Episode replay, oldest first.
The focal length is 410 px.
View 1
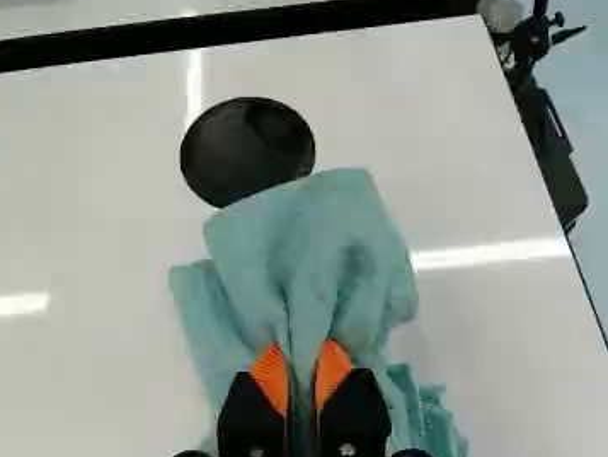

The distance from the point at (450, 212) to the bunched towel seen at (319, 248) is 134 mm.
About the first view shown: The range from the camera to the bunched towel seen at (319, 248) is 161 mm.
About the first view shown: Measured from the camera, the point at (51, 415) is 206 mm away.
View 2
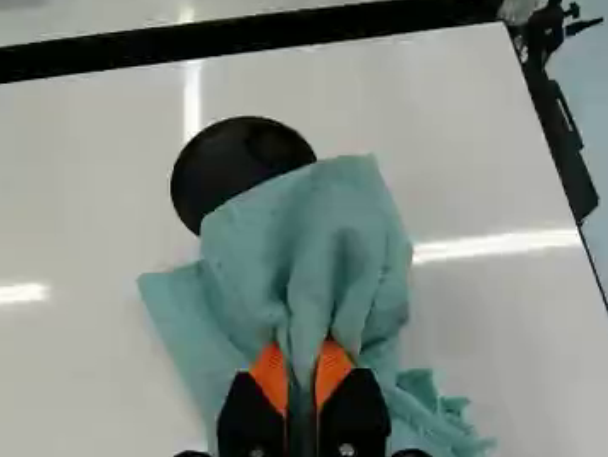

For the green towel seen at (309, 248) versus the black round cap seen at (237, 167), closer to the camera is the green towel.
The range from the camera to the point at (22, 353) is 210 mm.
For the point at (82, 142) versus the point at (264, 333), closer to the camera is the point at (264, 333).
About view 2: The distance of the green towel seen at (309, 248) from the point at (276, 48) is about 207 mm.
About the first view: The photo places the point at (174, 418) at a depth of 206 mm.
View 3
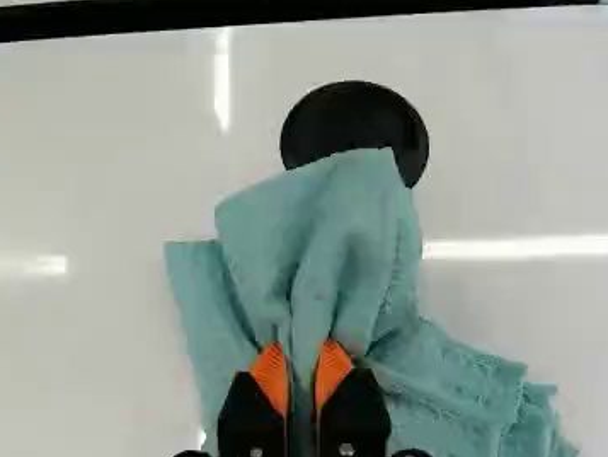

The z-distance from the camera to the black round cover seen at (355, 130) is 263 mm.
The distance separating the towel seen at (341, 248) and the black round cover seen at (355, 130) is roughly 126 mm.
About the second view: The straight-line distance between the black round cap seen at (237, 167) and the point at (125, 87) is 100 mm.
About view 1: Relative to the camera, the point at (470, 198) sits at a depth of 266 mm.
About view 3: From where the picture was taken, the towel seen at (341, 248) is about 157 mm away.
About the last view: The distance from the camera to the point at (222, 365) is 180 mm.
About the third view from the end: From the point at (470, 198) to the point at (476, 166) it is 25 mm.
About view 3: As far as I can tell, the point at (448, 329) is 215 mm from the camera.
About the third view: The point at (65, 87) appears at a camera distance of 278 mm.
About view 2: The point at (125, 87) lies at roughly 284 mm from the camera.
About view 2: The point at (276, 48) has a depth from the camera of 313 mm.
